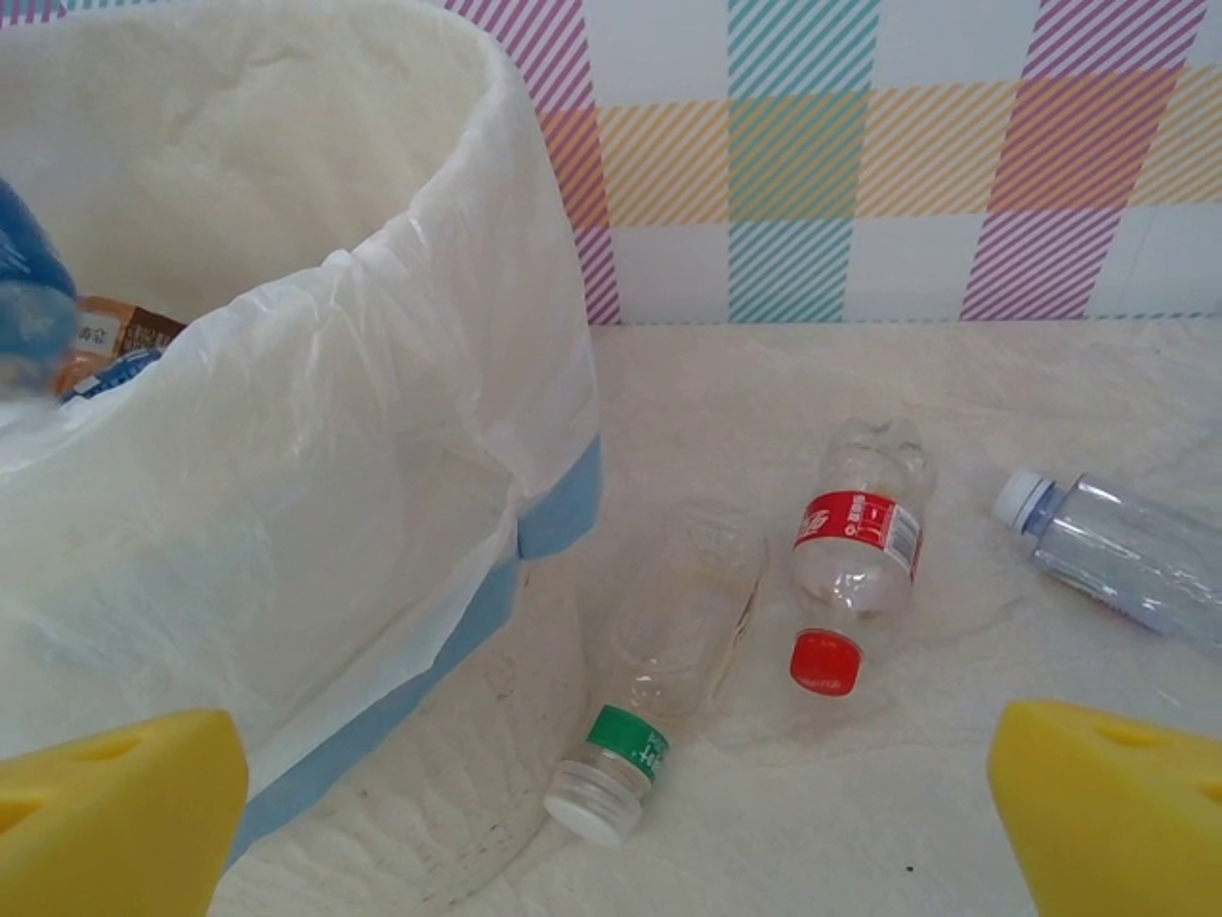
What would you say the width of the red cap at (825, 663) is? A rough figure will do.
Approximately 1 inch.

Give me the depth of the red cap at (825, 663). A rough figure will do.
Somewhere near 14 inches.

